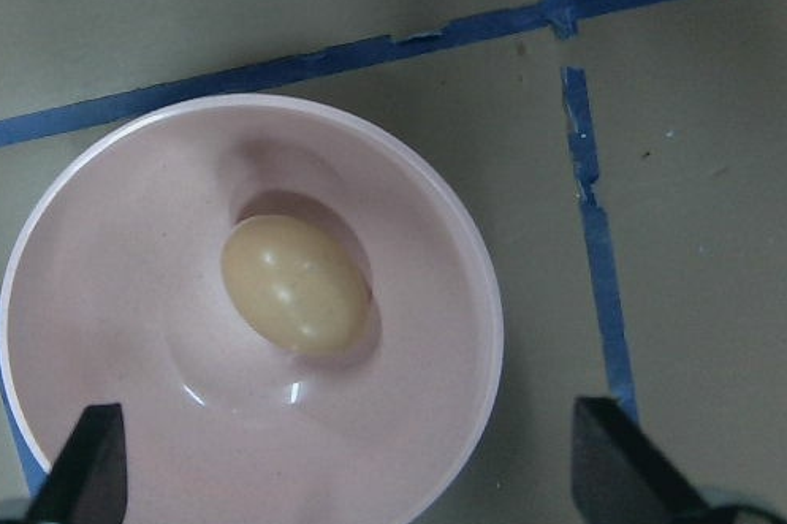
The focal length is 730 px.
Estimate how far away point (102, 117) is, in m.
0.275
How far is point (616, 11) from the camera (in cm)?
27.0
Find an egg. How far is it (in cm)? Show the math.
Location: (298, 288)
Edges: (225, 243), (363, 326)
Apparent size = sqrt((363 - 225)^2 + (326 - 243)^2) = 161 px
True size: about 5.5 cm
Distance = focal length * true size / apparent size = 730 * 5.5 / 161 = 24.9 cm
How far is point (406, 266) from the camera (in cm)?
26.1
